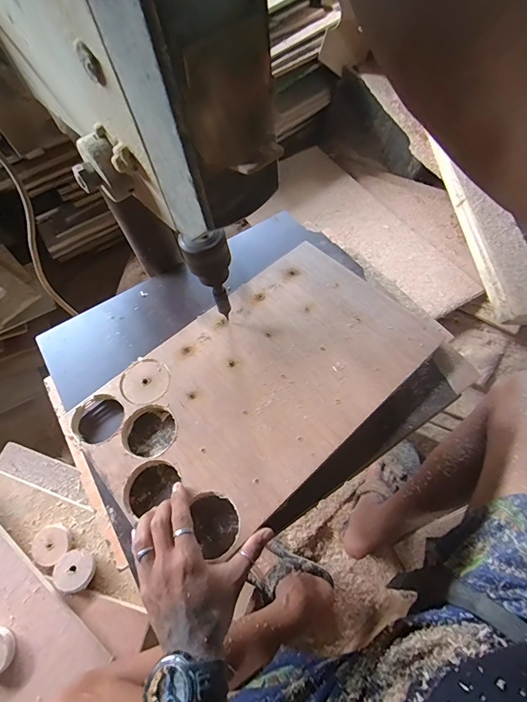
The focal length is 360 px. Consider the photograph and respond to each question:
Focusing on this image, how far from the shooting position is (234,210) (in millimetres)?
252

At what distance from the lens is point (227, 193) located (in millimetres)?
238

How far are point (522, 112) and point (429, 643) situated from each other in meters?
0.493

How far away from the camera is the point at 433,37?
0.592ft

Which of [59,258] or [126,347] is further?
[59,258]

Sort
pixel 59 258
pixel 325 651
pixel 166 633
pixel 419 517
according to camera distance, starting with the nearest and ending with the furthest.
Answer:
1. pixel 166 633
2. pixel 419 517
3. pixel 325 651
4. pixel 59 258

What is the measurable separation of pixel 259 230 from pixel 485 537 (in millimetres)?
596

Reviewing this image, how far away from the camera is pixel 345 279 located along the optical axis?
1.851 ft

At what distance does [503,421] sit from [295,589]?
0.464 metres

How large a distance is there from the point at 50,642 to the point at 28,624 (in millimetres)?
48

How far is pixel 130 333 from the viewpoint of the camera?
557 millimetres

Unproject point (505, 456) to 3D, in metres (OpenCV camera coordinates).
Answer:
(0.332, 0.145, 0.501)

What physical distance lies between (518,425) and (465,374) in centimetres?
10.4

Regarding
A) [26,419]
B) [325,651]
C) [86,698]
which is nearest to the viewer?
[86,698]

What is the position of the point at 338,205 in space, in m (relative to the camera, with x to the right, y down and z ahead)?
(0.221, -0.429, 1.072)

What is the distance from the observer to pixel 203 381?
48.2cm

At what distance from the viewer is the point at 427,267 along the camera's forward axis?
0.920 meters

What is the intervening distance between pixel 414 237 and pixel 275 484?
83.1cm

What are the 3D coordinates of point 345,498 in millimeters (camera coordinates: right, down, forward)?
(183, 331, 815)

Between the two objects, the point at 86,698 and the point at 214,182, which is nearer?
the point at 214,182

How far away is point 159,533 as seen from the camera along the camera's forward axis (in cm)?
36.4

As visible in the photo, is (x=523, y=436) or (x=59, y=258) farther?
(x=59, y=258)

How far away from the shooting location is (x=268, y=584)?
70.1 centimetres
